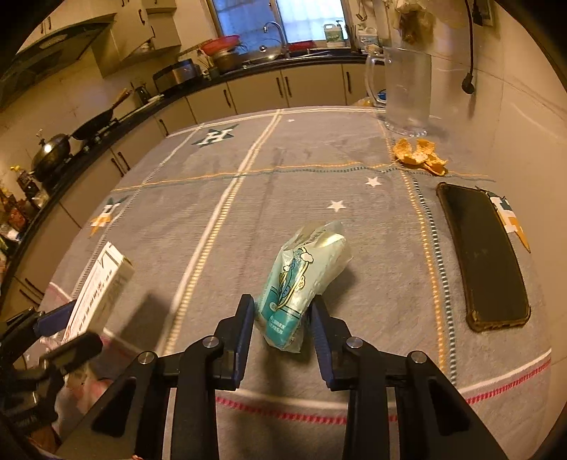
Does the teal tissue packet seen at column 301, row 283 lie farther from the camera than the spot at column 425, row 249? Return JSON.
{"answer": false}
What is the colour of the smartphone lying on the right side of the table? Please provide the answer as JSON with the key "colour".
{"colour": "black"}
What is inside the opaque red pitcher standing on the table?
The pitcher on the table is clear and transparent, not opaque red, and it appears to be empty.
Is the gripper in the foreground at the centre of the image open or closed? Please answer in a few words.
It is open.
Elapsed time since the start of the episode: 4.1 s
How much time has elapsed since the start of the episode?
The elapsed time since the start of the episode is 4.1 seconds.
distance camera the spot at column 312, row 381
Give it in mm. Return JSON.
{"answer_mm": 114}
How much is the distance from the teal tissue packet seen at column 301, row 283 to the spot at column 208, row 98 (mm)? Return JSON.
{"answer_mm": 1601}
